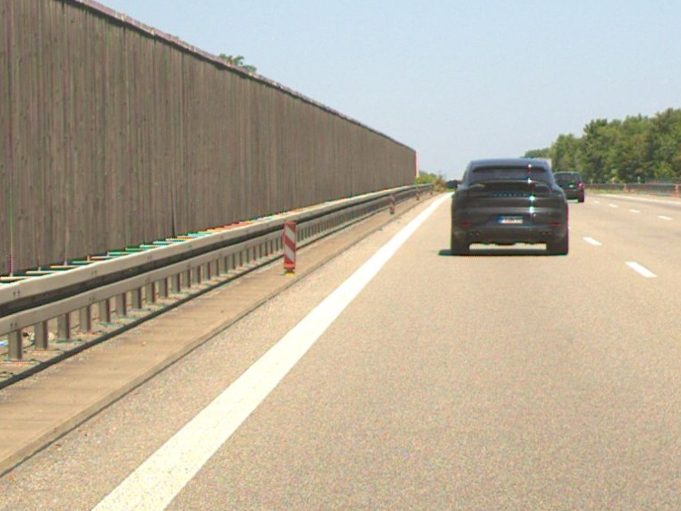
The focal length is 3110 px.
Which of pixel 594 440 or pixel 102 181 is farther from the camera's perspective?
pixel 102 181

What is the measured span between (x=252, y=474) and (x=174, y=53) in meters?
27.0

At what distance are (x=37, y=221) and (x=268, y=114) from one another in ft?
95.9

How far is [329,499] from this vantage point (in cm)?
1447

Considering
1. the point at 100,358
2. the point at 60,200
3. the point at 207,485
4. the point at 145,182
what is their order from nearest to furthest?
1. the point at 207,485
2. the point at 100,358
3. the point at 60,200
4. the point at 145,182

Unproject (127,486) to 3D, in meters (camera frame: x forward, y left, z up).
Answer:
(14.88, 1.01, -1.09)

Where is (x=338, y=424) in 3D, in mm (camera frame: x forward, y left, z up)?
(18486, 10, -994)

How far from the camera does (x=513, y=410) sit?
19533mm

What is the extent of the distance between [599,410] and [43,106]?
1166 cm

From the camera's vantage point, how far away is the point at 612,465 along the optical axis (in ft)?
53.0

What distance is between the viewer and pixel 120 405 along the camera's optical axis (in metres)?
18.9

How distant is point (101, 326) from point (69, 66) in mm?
7700

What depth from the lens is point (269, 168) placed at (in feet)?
197

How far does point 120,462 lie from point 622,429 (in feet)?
11.4

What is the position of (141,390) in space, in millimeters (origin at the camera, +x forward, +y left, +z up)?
(19873, 1263, -853)

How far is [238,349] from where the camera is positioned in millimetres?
26155

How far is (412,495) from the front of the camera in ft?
47.9

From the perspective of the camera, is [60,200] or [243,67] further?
[243,67]

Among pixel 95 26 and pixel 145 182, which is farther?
pixel 145 182

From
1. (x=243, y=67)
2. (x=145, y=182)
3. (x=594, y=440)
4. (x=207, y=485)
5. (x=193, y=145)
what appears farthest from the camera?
(x=243, y=67)

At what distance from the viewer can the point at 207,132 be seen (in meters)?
46.6

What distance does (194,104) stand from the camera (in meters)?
45.2

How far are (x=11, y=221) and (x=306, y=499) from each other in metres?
14.2
